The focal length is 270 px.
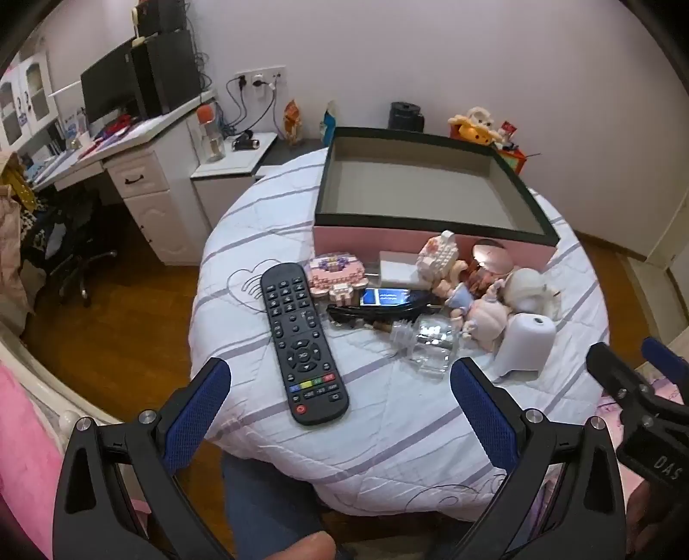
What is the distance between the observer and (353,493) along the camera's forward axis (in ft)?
0.505

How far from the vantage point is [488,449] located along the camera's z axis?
0.222ft

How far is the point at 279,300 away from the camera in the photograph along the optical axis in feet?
0.758

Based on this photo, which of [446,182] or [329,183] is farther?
[446,182]

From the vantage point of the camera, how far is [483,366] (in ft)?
0.664

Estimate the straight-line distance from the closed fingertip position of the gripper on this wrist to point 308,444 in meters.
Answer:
0.096

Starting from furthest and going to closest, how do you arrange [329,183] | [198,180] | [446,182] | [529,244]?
[198,180] > [446,182] > [329,183] > [529,244]

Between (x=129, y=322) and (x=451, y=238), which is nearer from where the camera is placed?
(x=451, y=238)

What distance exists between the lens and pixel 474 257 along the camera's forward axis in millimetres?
221

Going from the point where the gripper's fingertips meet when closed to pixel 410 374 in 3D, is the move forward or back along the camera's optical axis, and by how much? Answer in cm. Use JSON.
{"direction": "forward", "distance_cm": 7.2}

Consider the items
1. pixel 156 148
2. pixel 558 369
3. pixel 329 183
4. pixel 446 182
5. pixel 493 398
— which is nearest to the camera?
pixel 493 398

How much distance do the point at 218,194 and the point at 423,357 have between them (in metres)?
1.091

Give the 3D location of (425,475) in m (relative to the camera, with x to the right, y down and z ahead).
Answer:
(0.064, 0.142, 0.151)

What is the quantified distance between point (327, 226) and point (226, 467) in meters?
0.369

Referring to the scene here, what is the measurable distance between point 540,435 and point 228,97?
1433 millimetres

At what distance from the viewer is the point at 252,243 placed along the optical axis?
11.34 inches

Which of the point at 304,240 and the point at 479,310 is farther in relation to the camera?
the point at 304,240

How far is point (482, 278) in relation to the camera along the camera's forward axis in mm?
223

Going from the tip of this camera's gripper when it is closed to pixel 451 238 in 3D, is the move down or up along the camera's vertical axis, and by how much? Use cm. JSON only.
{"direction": "up", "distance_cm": 7.5}

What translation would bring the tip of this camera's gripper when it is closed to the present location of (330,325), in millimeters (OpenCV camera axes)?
(-7, 1, 100)

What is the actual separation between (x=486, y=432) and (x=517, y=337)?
143mm

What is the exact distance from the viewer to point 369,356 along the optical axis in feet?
0.696

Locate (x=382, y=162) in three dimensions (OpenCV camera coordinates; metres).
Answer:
(0.071, -0.198, 0.399)

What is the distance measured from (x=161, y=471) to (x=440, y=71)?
4.367ft

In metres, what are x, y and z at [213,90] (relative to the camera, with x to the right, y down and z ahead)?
(-0.606, -0.937, 0.927)

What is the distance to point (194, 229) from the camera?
1.052 m

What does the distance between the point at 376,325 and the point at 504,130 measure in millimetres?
1280
